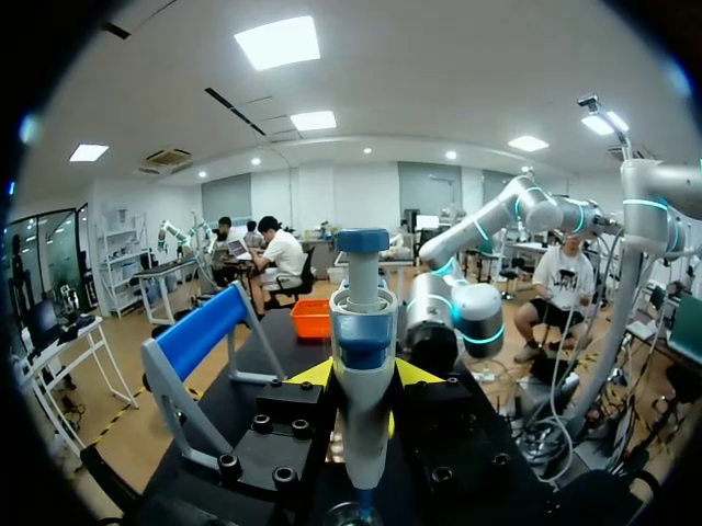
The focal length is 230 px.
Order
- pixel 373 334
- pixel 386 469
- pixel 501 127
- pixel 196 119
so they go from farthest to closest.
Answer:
pixel 501 127 > pixel 196 119 > pixel 386 469 > pixel 373 334

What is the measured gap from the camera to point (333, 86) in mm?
1894

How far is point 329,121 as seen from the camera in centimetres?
276.5

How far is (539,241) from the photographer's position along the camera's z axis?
3.810 meters

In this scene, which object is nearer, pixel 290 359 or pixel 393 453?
pixel 393 453

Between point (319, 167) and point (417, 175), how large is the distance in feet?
7.859

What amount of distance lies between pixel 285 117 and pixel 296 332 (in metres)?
3.074

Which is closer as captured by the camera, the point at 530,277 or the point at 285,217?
the point at 530,277

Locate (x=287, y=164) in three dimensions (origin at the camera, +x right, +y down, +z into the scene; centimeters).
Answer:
(-177.6, -261.3, 492.0)

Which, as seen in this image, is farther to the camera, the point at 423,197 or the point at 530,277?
the point at 423,197

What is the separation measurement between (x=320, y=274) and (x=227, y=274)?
1734mm

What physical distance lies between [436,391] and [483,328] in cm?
43.0

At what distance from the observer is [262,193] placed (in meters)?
5.267

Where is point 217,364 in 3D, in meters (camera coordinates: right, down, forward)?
(-1.313, 0.818, 1.706)

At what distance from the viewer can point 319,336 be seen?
2.517 ft

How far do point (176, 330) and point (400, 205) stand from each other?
18.595ft

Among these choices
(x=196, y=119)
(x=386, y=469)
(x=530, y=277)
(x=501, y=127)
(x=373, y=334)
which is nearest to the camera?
(x=373, y=334)

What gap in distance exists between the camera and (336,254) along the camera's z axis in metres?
4.262

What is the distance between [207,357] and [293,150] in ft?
12.665

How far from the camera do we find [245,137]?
9.613 feet

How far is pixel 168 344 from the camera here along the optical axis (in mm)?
219

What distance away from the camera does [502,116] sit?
7.405ft

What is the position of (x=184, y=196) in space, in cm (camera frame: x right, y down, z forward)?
(-464.1, -203.5, 453.0)
